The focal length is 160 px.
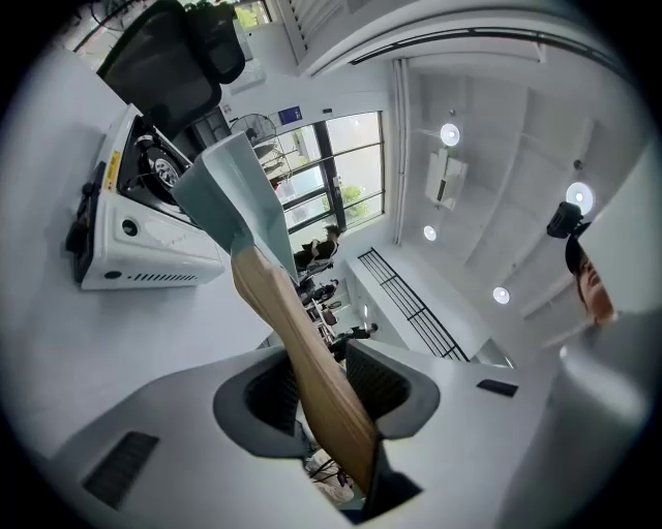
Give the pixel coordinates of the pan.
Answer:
(233, 197)

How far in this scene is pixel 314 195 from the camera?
3870mm

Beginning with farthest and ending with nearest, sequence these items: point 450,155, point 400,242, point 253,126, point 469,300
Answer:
point 400,242 → point 469,300 → point 450,155 → point 253,126

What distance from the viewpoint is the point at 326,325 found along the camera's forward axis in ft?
9.01

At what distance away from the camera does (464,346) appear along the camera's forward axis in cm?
317.4

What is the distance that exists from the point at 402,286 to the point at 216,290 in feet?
16.87

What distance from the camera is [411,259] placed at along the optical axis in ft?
17.01

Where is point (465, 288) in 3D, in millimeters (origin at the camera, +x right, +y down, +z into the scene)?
(4291, 792, 3953)

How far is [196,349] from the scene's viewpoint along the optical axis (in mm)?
190

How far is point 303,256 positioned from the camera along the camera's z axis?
6.722 feet

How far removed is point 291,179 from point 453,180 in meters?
3.79

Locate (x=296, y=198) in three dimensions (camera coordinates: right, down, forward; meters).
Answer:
(-0.827, -1.634, 3.714)

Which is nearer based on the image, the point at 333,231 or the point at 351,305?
the point at 333,231

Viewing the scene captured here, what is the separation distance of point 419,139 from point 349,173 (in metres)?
2.06

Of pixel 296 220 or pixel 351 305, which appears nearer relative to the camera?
pixel 296 220

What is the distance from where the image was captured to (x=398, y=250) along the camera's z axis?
18.118 feet

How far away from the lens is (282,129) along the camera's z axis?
7.764ft

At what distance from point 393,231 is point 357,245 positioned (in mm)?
1617

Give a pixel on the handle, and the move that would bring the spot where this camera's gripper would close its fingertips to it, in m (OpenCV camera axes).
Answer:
(311, 363), offset (-0.017, 0.000, -0.035)
